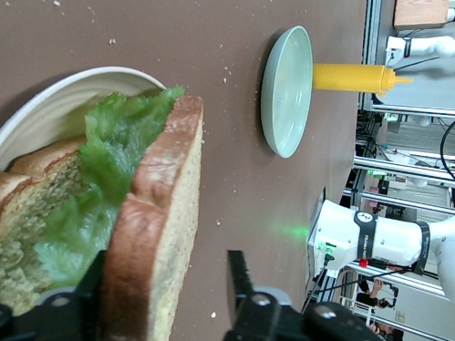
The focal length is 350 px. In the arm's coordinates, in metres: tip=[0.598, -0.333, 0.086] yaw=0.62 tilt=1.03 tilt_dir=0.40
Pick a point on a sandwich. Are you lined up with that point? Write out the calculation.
Sandwich: pixel (114, 189)
Going straight down, the gripper lands at: (77, 230)
Gap right in the image ≈ 0.020 m
Gap up in the image ≈ 0.020 m
Image right, in the arm's axes = (cos(yaw), sin(yaw)) = (cos(0.62), sin(0.62)) = (0.814, 0.581)
Image up, in the arm's axes = (-sin(yaw), cos(yaw)) = (-0.581, 0.814)
Move = gap right × image right + gap up × image up = 0.020 × (0.814, 0.581) + 0.020 × (-0.581, 0.814) = (0.005, 0.028) m
Goal = tip + move = (0.598, -0.333) + (0.005, 0.028) = (0.603, -0.305) m
Length of the move = √(0.005² + 0.028²) = 0.028 m
Lined up (within 0.02 m)? 0.028 ≥ 0.02, so no
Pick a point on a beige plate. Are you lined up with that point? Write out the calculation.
Beige plate: pixel (51, 117)
Going straight down, the gripper lands at: (77, 230)
Gap right in the image ≈ 0.008 m (measured parallel to the ground, though from here the point appears left of the landing spot)
Gap up in the image ≈ 0.061 m
Image right, in the arm's axes = (cos(yaw), sin(yaw)) = (cos(0.62), sin(0.62)) = (0.814, 0.581)
Image up, in the arm's axes = (-sin(yaw), cos(yaw)) = (-0.581, 0.814)
Move = gap right × image right + gap up × image up = 0.008 × (0.814, 0.581) + 0.061 × (-0.581, 0.814) = (-0.029, 0.054) m
Goal = tip + move = (0.598, -0.333) + (-0.029, 0.054) = (0.569, -0.279) m
Length of the move = √((-0.029)² + 0.054²) = 0.061 m
Lined up (within 0.02 m)? 0.061 ≥ 0.02, so no
